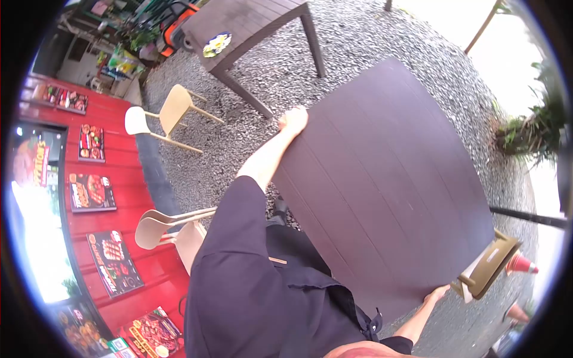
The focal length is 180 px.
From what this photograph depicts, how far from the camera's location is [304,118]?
1.759ft

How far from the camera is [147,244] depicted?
2.770 ft

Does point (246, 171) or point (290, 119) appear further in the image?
point (290, 119)

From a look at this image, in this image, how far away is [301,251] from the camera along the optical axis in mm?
694

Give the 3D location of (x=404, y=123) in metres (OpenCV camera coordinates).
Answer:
(0.338, -0.154, 0.461)

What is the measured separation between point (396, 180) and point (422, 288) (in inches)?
16.45

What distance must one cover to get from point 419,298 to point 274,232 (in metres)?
0.650

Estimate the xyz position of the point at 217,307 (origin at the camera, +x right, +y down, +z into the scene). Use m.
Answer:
(-0.062, 0.110, 0.113)

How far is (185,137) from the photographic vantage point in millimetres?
1706

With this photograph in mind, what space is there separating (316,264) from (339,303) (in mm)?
451

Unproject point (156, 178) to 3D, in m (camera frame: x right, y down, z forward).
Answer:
(-1.461, 0.046, 1.581)

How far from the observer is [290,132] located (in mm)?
485

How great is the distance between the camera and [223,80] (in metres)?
0.796

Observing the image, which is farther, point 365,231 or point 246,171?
point 365,231

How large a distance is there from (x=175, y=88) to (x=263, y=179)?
1414mm

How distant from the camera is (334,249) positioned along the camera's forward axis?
0.515 meters

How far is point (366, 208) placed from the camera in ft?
1.628

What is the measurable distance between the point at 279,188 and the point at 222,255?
41.9cm

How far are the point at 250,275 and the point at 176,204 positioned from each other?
185.4cm

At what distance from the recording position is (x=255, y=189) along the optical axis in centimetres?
31.8
